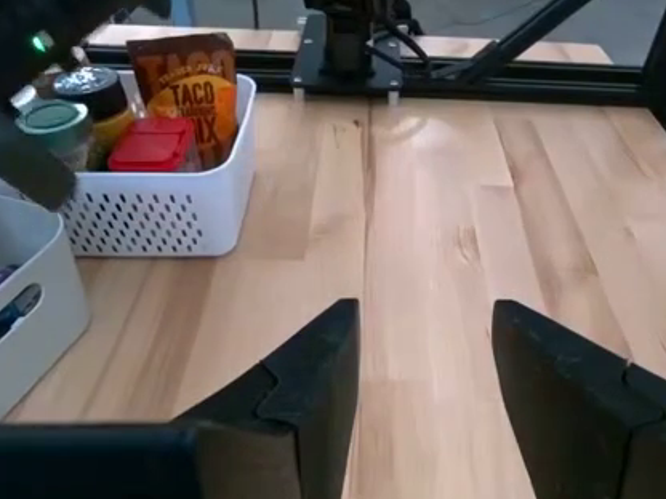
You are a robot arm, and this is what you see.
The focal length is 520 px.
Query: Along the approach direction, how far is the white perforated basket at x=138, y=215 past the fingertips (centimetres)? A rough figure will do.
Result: approximately 25 centimetres
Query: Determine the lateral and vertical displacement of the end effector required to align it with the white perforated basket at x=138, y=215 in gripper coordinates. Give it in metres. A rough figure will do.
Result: left by 0.18 metres and down by 0.05 metres
